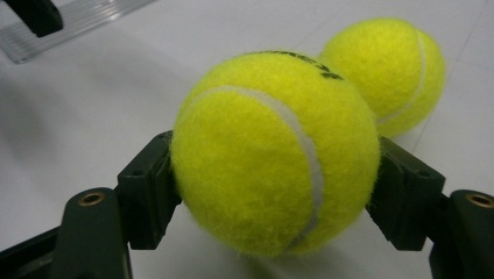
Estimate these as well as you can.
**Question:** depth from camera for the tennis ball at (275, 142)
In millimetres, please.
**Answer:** Looks like 50 mm.

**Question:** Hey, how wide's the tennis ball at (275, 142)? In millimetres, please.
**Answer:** I'd say 52 mm.

